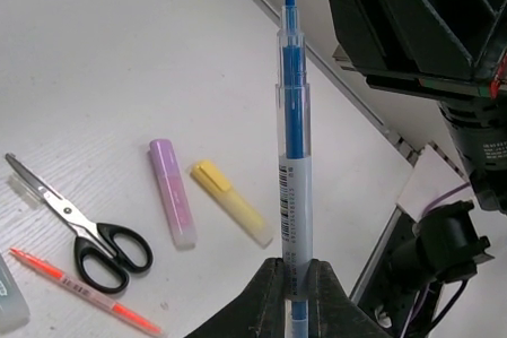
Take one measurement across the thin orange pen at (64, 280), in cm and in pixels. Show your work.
Real span ~ 14.3 cm
Edges: (10, 250), (164, 336)
Span in pixels = sqrt((164 - 10)**2 + (336 - 250)**2) = 176 px
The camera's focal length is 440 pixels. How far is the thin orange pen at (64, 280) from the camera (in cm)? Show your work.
Depth = focal length * real span / span in pixels = 440 * 14.3 / 176 = 35.8 cm
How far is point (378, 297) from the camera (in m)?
0.565
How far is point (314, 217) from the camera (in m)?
0.570
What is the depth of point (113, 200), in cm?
42.4
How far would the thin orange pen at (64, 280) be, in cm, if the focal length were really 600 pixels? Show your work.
Depth = focal length * real span / span in pixels = 600 * 14.3 / 176 = 48.8 cm
